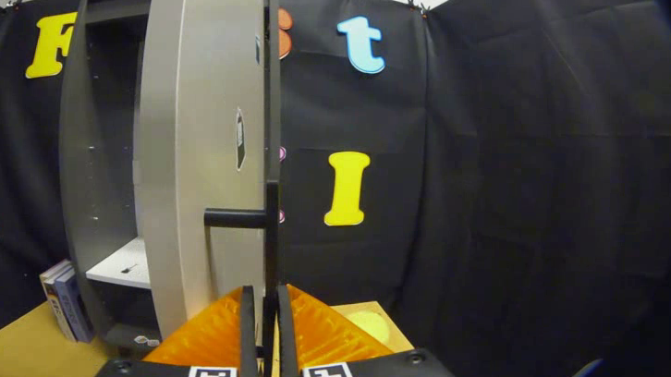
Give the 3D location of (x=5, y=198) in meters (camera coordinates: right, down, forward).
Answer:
(-1.059, 0.095, 0.511)

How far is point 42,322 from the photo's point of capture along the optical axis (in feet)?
1.324

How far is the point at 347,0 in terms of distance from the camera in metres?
0.956

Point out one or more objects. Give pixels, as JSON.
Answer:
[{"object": "tan mat", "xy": [24, 368]}, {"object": "door", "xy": [200, 119]}]

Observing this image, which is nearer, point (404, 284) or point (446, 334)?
point (446, 334)

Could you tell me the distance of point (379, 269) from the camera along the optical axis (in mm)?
1202

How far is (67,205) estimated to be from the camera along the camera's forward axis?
0.919 feet

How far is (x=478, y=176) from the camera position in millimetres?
908

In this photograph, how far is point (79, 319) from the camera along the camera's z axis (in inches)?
15.86

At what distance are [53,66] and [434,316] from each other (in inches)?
67.66

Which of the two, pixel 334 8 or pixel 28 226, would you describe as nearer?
pixel 28 226

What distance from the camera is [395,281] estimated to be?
1.237 m

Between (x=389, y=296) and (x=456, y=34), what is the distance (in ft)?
4.016

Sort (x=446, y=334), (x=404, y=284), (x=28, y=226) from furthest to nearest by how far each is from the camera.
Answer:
(x=404, y=284)
(x=446, y=334)
(x=28, y=226)

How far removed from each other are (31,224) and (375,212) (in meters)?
1.272

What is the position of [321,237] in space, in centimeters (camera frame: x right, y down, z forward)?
(-4.8, 21.1, 110.1)

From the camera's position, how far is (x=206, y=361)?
7.5cm

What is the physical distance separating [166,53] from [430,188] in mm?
1132
